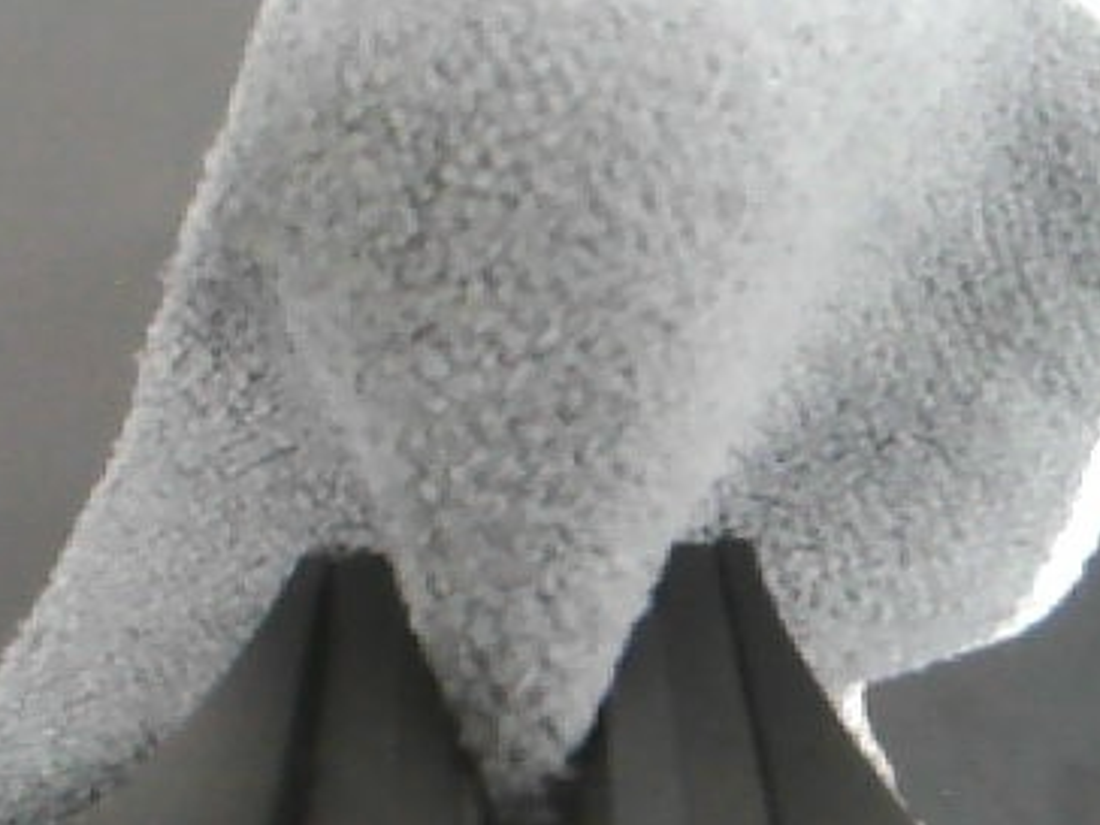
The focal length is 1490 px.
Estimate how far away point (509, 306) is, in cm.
10.5
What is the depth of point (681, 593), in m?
0.100
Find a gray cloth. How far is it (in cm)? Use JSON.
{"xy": [705, 203], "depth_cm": 10.6}
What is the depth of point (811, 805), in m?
0.081
